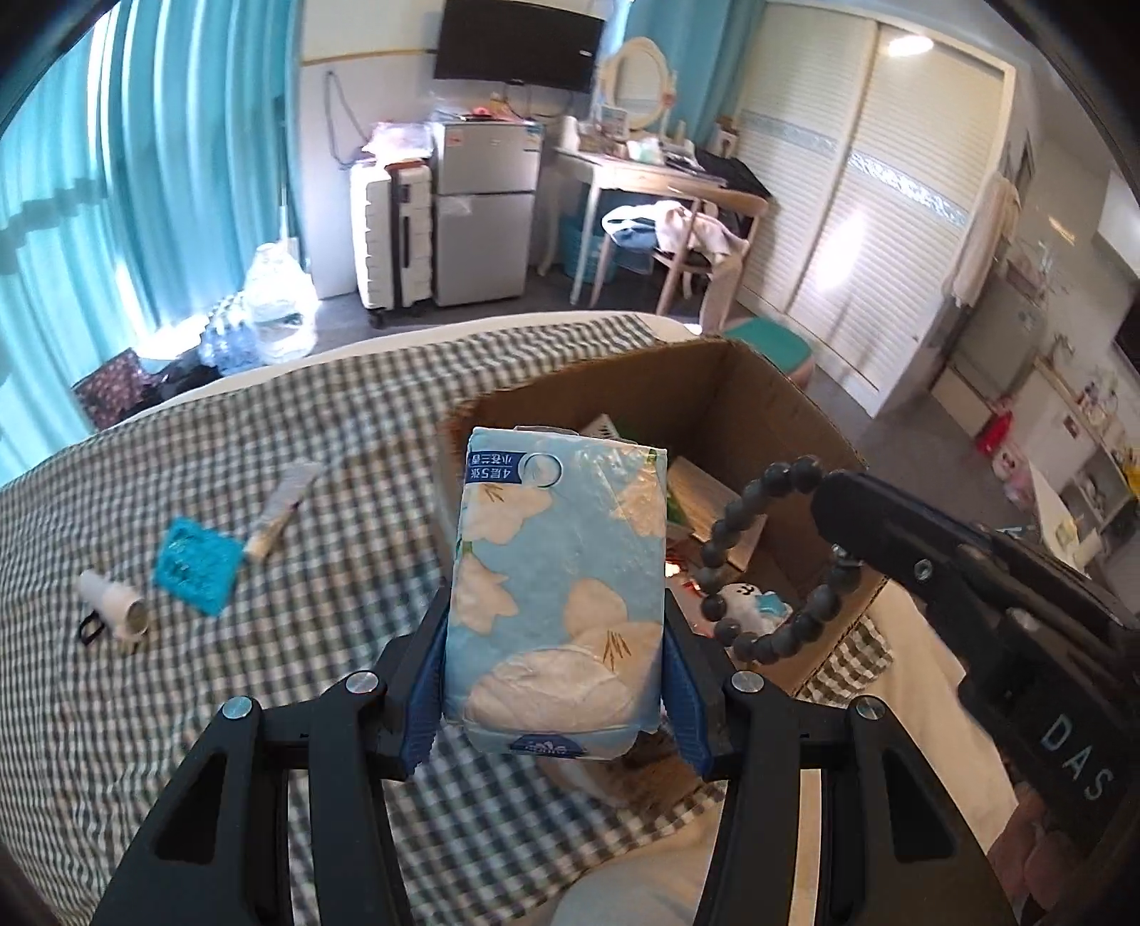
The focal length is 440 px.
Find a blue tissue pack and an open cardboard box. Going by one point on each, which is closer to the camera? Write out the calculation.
Blue tissue pack: pixel (559, 577), depth ≈ 9.5 cm
Open cardboard box: pixel (719, 385), depth ≈ 36.5 cm
Comparison: 9.5 < 36.5
Answer: blue tissue pack
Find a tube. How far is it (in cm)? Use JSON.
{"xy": [281, 509], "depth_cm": 33.4}
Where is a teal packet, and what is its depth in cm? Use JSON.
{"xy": [196, 563], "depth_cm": 28.8}
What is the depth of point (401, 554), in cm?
34.1
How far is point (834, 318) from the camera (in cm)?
176.7
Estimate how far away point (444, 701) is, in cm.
8.7
